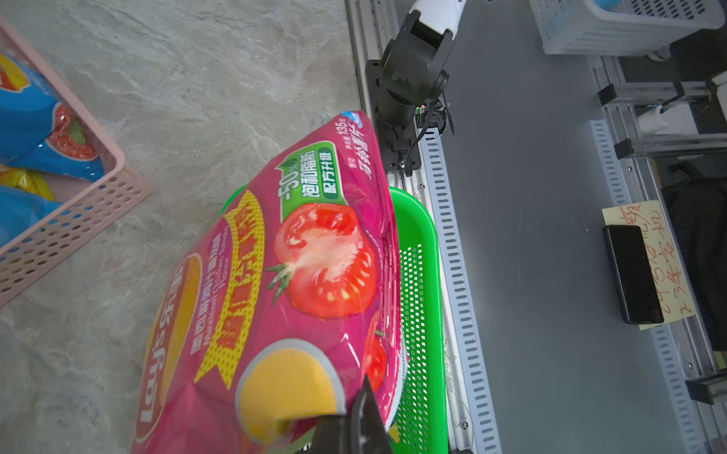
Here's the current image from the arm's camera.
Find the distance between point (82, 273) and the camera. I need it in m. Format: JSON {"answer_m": 0.333}
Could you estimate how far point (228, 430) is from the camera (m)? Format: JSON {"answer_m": 0.087}
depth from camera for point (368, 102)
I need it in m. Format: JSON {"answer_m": 0.442}
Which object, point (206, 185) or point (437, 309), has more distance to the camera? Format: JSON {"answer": "point (206, 185)"}
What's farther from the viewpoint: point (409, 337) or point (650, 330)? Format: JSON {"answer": "point (650, 330)"}
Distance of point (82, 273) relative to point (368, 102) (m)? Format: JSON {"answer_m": 0.477}
